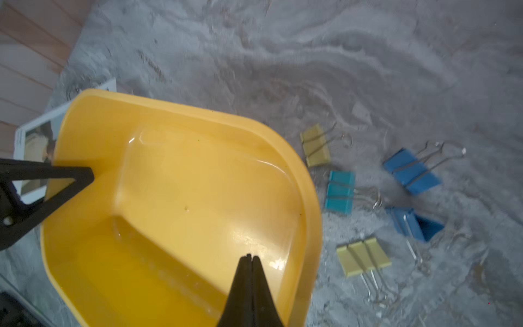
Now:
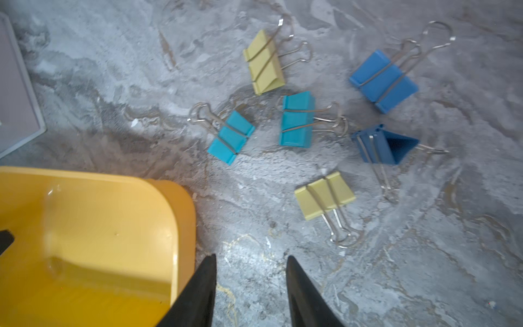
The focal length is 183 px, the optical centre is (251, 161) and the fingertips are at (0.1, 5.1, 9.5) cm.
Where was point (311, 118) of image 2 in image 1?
[352, 192]
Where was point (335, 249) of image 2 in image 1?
[372, 309]
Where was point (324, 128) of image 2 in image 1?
[362, 199]
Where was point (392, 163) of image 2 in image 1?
[423, 239]
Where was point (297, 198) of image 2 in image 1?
[338, 255]
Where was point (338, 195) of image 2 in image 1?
[376, 258]
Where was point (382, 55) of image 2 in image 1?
[409, 153]
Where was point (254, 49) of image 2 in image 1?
[308, 135]
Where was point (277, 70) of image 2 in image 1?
[327, 154]
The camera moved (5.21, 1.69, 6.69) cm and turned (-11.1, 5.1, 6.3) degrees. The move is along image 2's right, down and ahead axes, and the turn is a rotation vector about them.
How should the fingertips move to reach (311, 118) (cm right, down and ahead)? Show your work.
Same point in image 1: (352, 192)
Lens distortion: small, but non-square pixels can throw off triangulation
Estimated depth ≈ 19.3 cm
Right of the camera ≈ 6.4 cm
Down from the camera ≈ -4.2 cm
From the fingertips = (right, down, depth) − fingertips = (6.4, -4.2, 19.3) − (0.1, 5.1, 9.5) = (6.3, -9.3, 9.8) cm
Between the fingers? no
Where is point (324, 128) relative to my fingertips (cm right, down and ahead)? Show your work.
Same point in image 1: (362, 199)
Lens distortion: small, but non-square pixels can throw off triangulation
Estimated depth ≈ 20.2 cm
Right of the camera ≈ 8.1 cm
Down from the camera ≈ -3.4 cm
From the fingertips = (right, down, depth) − fingertips = (8.1, -3.4, 20.2) − (0.1, 5.1, 9.5) = (8.0, -8.5, 10.7) cm
Between the fingers? no
